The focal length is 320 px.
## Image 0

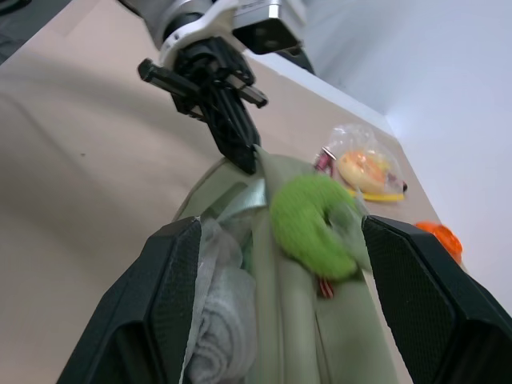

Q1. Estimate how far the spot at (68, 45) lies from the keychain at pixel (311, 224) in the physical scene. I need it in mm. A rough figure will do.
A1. 420 mm.

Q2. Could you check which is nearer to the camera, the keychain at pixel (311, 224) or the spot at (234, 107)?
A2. The keychain at pixel (311, 224).

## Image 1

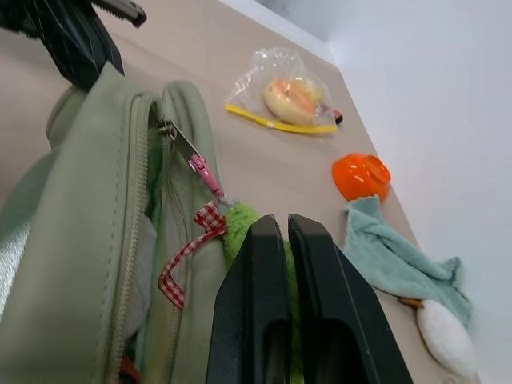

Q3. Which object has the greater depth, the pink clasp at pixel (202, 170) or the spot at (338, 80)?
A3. The spot at (338, 80).

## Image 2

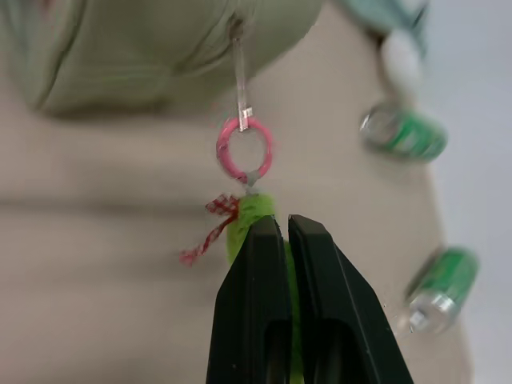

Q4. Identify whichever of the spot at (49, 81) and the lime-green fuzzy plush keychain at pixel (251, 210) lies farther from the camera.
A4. The spot at (49, 81).

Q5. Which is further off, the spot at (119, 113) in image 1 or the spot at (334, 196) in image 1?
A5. The spot at (334, 196) in image 1.

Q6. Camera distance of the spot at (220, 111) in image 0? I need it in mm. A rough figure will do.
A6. 224 mm.

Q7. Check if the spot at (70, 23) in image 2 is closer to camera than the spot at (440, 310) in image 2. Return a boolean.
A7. True

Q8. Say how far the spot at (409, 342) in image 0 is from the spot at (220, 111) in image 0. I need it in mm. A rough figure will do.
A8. 186 mm.

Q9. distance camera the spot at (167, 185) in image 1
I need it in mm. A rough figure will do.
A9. 135 mm.

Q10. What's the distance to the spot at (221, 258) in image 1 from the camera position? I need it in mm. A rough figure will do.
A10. 112 mm.

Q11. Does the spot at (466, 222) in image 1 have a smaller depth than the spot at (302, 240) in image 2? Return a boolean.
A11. False

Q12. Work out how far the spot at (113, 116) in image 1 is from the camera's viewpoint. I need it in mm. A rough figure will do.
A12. 111 mm.

